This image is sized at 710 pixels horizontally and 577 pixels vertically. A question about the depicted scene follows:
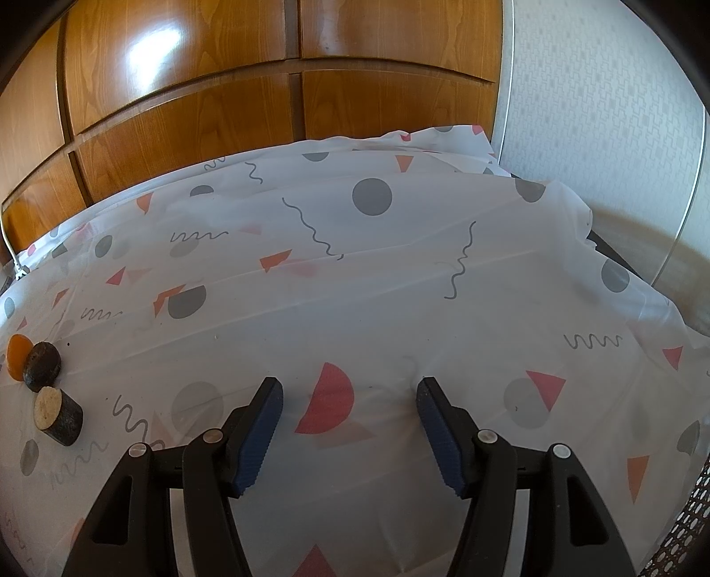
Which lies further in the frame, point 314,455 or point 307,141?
point 307,141

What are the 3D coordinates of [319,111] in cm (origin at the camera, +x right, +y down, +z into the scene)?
(-4.4, -30.0, 33.2)

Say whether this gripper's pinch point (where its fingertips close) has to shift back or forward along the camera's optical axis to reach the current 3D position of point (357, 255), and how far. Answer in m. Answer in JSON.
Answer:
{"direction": "forward", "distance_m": 0.061}

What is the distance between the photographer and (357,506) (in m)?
0.085

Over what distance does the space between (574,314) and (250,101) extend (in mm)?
454

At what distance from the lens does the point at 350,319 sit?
0.492ft

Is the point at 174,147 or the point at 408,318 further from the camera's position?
the point at 174,147

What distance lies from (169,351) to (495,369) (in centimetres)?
18.2

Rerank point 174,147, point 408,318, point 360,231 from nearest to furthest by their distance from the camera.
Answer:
point 408,318, point 360,231, point 174,147

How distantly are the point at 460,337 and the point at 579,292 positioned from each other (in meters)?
0.134

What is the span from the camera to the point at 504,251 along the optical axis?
0.188 meters

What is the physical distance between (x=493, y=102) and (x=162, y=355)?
0.641 m

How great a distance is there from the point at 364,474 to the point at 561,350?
13.7cm

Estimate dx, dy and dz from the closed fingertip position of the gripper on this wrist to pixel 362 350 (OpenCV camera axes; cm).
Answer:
(0.6, -1.6, 0.7)

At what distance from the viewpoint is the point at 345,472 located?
9.5cm

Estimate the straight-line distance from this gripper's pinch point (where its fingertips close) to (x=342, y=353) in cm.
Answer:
1.7

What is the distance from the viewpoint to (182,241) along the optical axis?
0.220 metres

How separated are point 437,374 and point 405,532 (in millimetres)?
75

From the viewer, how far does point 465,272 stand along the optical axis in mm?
174

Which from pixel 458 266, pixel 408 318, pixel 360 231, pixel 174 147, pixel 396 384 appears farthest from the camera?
pixel 174 147

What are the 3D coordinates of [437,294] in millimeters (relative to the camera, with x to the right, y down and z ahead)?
(54, -9, 161)

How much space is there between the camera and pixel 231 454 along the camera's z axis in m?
0.066

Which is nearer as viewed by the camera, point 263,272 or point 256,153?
point 263,272

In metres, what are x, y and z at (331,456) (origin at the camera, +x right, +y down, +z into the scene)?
(-0.007, 0.060, 0.100)

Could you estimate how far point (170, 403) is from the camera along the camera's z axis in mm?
113

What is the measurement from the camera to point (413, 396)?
0.119m

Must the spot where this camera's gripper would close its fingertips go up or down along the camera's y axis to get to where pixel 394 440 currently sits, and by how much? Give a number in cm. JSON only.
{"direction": "down", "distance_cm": 1.8}
